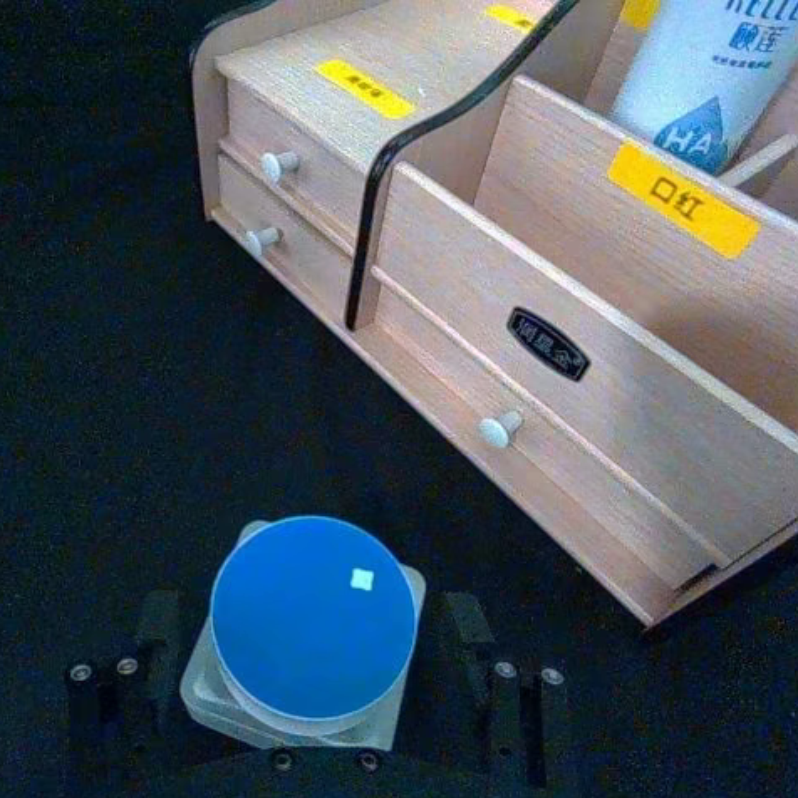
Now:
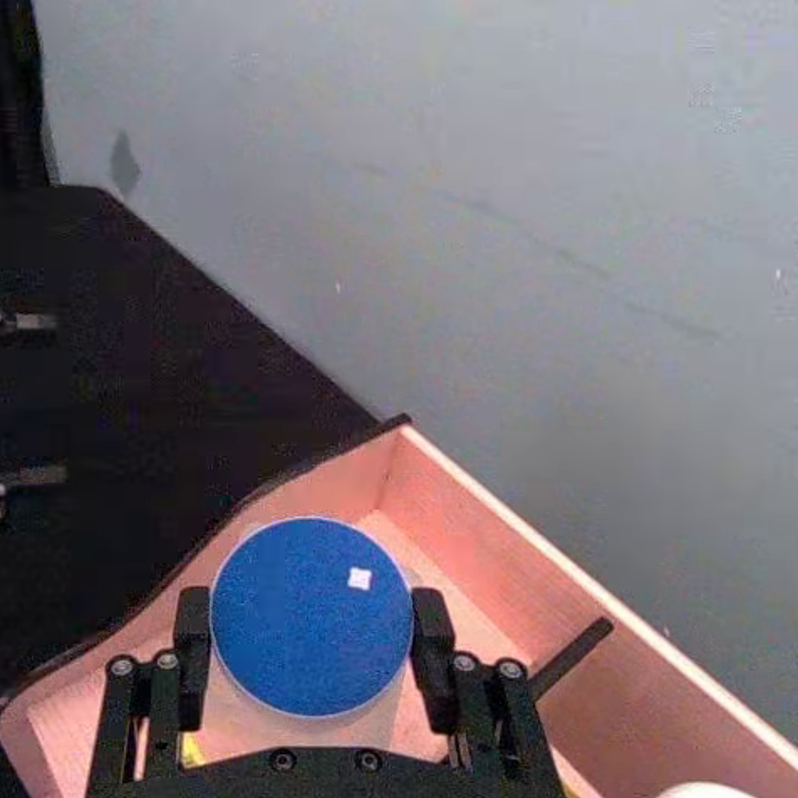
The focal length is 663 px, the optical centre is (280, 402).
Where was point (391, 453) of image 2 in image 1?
out of view
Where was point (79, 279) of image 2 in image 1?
out of view
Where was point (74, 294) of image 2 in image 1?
out of view
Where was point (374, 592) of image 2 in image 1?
moved
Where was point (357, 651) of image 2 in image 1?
moved
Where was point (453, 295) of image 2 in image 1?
out of view
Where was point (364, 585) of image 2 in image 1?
moved
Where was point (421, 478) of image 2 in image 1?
out of view
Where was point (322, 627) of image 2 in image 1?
moved
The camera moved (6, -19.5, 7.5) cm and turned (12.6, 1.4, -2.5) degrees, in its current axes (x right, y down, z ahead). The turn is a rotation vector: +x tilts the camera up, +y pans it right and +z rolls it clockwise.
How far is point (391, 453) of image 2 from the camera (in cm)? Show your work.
Same point in image 1: out of view, so can't triangulate
Estimated depth ≈ 28.8 cm
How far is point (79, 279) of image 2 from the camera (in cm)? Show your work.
Same point in image 1: out of view, so can't triangulate
Estimated depth ≈ 60.4 cm
